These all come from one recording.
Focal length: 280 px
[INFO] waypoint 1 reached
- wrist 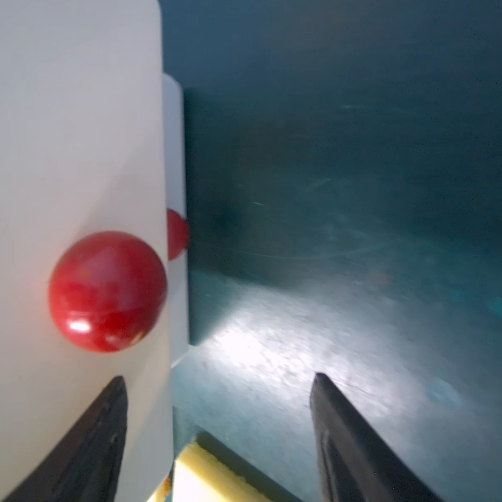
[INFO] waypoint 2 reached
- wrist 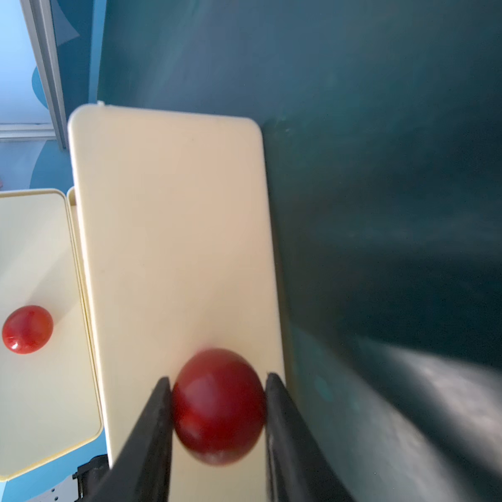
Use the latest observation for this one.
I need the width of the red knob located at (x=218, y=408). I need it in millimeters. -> The real-world width of the red knob located at (x=218, y=408) is close to 26 millimeters.
